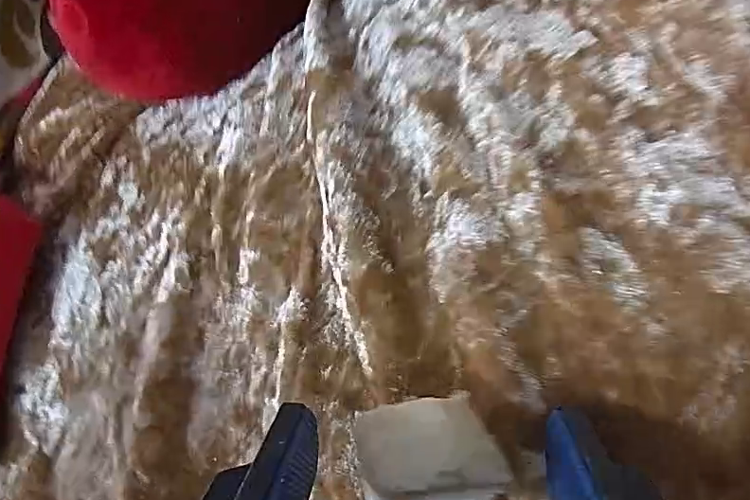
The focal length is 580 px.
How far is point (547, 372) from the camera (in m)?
0.118
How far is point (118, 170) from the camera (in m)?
0.236
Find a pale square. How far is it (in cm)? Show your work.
Location: (435, 455)
Edge pixels: (357, 465), (498, 447)
Span in the image = sqrt((498 - 357)^2 + (465 - 447)^2) = 142 px
Physical span: about 2.9 cm
Distance from the camera = focal length * physical span / span in the image = 580 * 2.9 / 142 = 11.8 cm
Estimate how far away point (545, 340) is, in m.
0.120
